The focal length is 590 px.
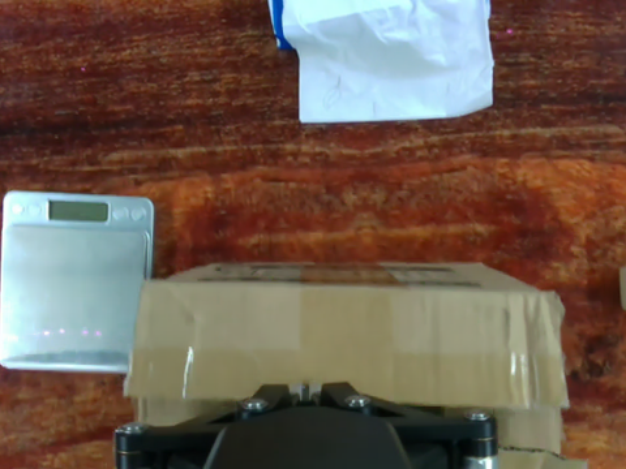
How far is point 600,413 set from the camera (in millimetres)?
433

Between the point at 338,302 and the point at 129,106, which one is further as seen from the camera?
the point at 129,106

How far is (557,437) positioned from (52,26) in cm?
42.2

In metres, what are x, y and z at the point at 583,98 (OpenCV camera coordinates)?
(0.195, -0.098, 0.428)

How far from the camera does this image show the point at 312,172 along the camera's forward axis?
43.0 cm

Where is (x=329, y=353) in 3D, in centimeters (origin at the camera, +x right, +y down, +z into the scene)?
(0.8, 5.8, 28.5)

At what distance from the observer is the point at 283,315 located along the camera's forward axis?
29.0cm

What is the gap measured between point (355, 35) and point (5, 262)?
0.949 feet

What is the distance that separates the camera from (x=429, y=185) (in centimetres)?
43.0

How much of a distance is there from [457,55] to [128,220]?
0.255m

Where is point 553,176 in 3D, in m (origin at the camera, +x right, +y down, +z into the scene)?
(0.174, -0.042, 0.430)

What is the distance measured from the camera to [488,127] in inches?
16.89

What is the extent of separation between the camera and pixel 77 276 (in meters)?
0.419

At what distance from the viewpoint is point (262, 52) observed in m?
0.429

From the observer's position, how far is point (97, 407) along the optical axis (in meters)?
0.434

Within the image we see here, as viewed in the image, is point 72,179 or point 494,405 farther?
point 72,179

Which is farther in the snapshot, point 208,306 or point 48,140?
point 48,140

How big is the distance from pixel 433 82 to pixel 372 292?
194 millimetres

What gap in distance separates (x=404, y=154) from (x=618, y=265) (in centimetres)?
17.5

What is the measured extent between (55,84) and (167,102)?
8.2cm

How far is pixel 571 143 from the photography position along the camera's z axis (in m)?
0.429
